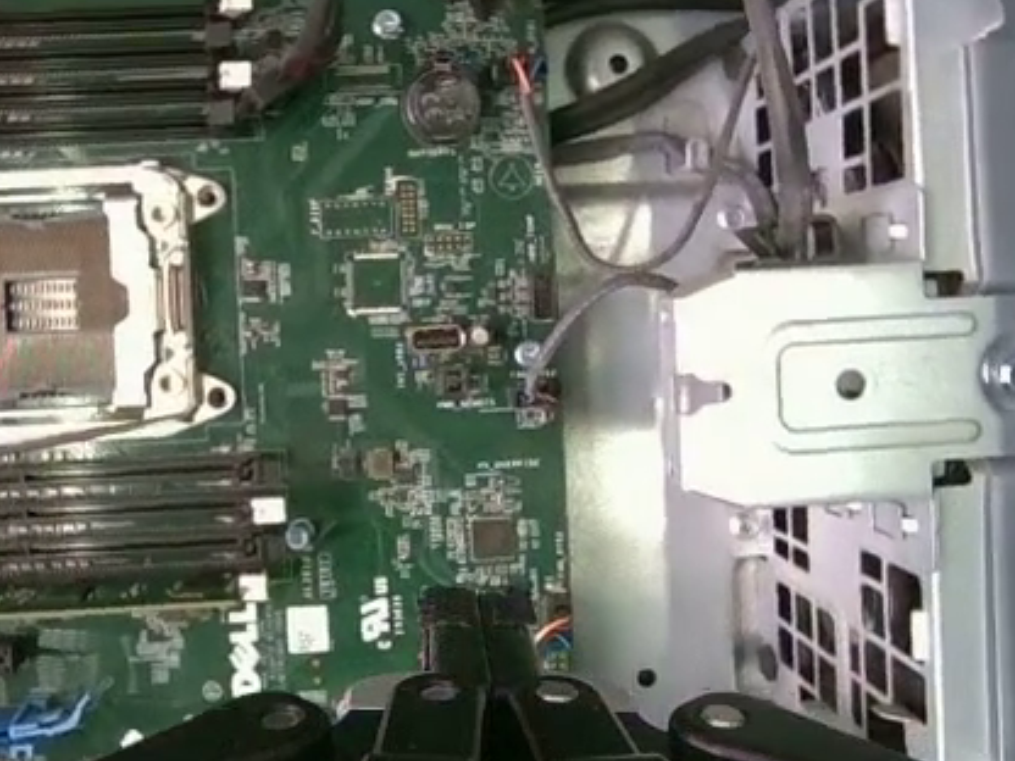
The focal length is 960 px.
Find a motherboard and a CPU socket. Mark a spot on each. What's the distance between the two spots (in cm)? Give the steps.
Motherboard: pixel (86, 369), depth ~ 26.6 cm
CPU socket: pixel (37, 284), depth ~ 26.6 cm
Difference across the image ~ 2.7 cm
Depth difference = 26.6 - 26.6 = 0.0 cm
Total distance = sqrt(difference across the image**2 + depth difference**2) = sqrt(2.7**2 + 0.0**2) = 2.7 cm
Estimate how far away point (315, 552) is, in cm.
27.3
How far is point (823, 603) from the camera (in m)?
0.255
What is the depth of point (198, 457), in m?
0.269
